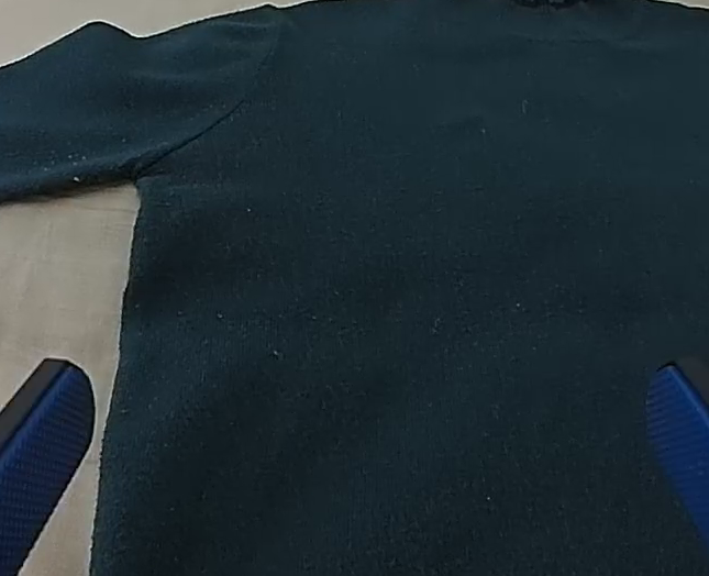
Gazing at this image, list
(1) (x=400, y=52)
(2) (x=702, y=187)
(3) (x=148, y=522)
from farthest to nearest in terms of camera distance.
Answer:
(1) (x=400, y=52) → (2) (x=702, y=187) → (3) (x=148, y=522)

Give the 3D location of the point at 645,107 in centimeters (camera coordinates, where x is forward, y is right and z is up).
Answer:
(33.9, 16.1, 9.5)

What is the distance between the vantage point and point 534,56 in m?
0.369

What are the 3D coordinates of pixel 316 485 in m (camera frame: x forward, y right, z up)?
(0.215, -0.012, -0.065)

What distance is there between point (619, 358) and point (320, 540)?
0.131 metres

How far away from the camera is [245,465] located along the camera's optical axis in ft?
0.726

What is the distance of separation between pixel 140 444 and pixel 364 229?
13.2cm

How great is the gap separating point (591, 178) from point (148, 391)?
22.2cm

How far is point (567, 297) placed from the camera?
10.63 inches

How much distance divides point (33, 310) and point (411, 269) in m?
0.166

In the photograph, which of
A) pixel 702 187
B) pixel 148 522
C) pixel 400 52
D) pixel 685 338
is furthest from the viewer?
pixel 400 52

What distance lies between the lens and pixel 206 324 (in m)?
0.263

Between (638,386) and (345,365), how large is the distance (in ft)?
0.364

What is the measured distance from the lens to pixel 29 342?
266mm

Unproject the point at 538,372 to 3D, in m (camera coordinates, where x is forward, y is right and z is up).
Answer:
(0.247, 0.068, -0.033)

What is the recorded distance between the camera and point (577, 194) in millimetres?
305

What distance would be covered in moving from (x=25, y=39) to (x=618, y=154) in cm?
39.5

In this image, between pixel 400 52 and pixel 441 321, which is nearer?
pixel 441 321

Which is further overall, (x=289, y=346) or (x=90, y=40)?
(x=90, y=40)

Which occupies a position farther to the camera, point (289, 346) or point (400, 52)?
point (400, 52)

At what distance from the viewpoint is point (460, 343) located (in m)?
0.257

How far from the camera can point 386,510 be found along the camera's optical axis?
8.31 inches

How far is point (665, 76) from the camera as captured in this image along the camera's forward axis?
36.0 cm
